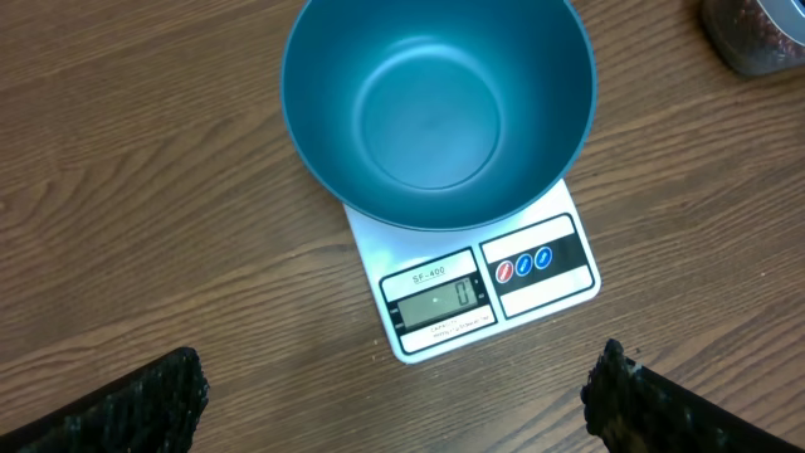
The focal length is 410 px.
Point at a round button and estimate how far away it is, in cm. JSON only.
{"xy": [544, 256], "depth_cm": 28.4}
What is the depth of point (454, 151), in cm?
27.9
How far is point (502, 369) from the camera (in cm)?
28.9
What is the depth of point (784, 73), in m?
0.324
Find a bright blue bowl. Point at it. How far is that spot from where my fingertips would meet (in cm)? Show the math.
Where the fingertips would meet: at (399, 372), depth ≈ 9.5 cm
Bright blue bowl: at (440, 87), depth ≈ 28.4 cm
Ahead = object depth - fingertip depth = 28.4 - 9.5 = 18.9 cm
Right of the fingertips ≈ 2.7 cm
Down from the fingertips ≈ -13.1 cm
Total distance = √(ahead² + right² + down²) = √(18.9² + 2.7² + (-13.1)²) = 23.2 cm
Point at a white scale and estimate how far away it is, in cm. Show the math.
Position in the image: (466, 283)
Opposite edges: (371, 288), (578, 219)
Span in the image = √((578 - 371)² + (288 - 219)²) = 218 px
Real span ≈ 15.3 cm
Distance from the camera = focal length · real span / span in the image = 410 · 15.3 / 218 = 28.8 cm
